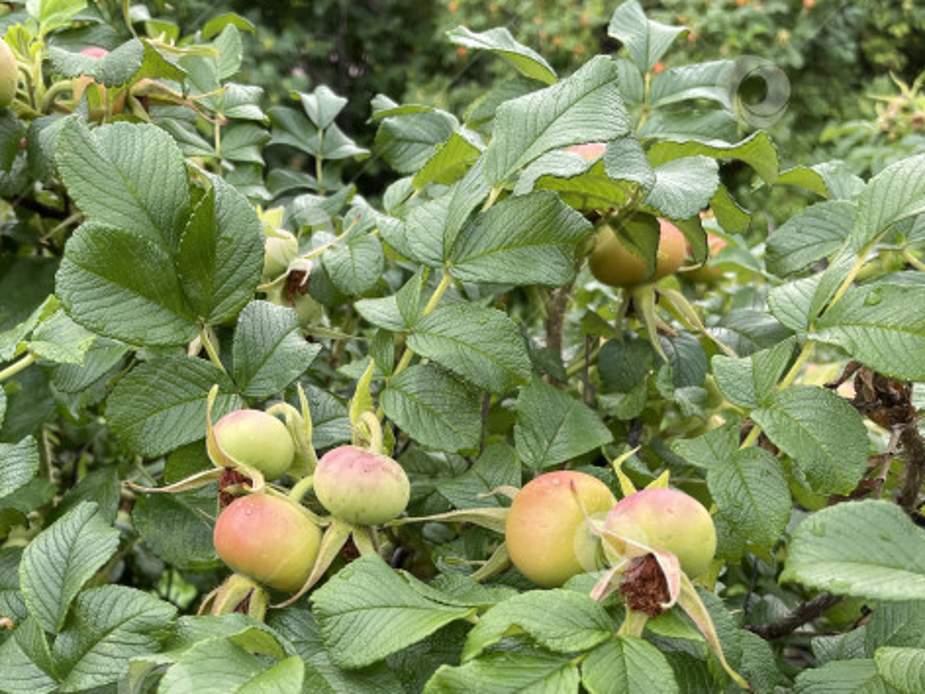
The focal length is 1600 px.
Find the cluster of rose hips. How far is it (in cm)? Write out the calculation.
Location: (283, 514)
Opposite edges: (202, 606), (383, 434)
Size in pixels = √((383 - 202)² + (606 - 434)²) = 250 px
Actual size ≈ 5.5 cm
Distance from the camera = focal length · actual size / size in pixels = 1600 · 5.5 / 250 = 35.2 cm
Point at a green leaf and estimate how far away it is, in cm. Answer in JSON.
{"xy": [878, 557], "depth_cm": 29.6}
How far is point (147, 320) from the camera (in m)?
0.376
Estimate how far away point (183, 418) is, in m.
0.384
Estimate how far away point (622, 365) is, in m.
0.467
